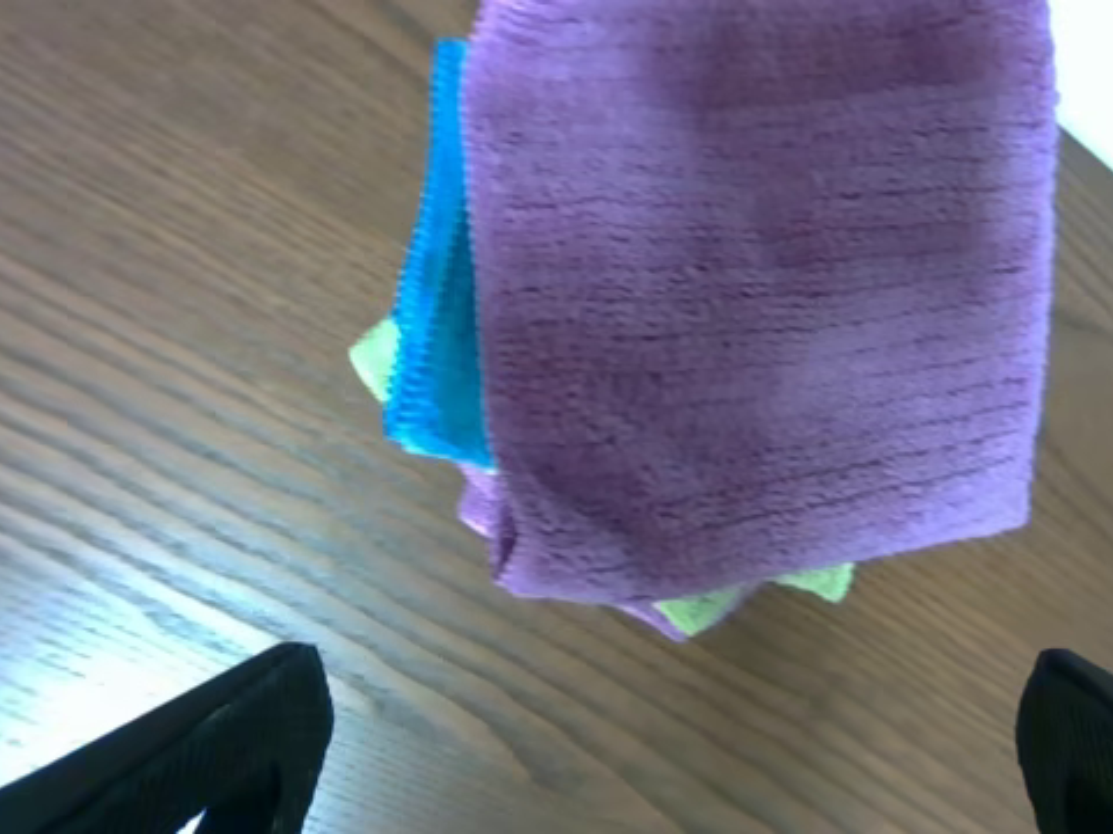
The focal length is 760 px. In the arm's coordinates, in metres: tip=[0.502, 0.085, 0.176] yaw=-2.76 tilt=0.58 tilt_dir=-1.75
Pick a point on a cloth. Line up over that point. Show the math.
Cloth: at (761, 165)
Going straight down, the gripper lands at: (558, 586)
Offset right in the image ≈ 0.047 m
Offset up in the image ≈ 0.095 m
Image right, in the arm's axes = (cos(yaw), sin(yaw)) = (cos(-2.76), sin(-2.76)) = (-0.928, -0.372)
Image up, in the arm's axes = (-sin(yaw), cos(yaw)) = (0.372, -0.928)
Move = offset right × image right + offset up × image up = 0.047 × (-0.928, -0.372) + 0.095 × (0.372, -0.928) = (-0.008, -0.106) m
Goal = tip + move = (0.502, 0.085) + (-0.008, -0.106) = (0.494, -0.021) m
Length of the move = √((-0.008)² + (-0.106)²) = 0.106 m
Lined up before the move (within 0.02 m)? 0.106 ≥ 0.02, so no
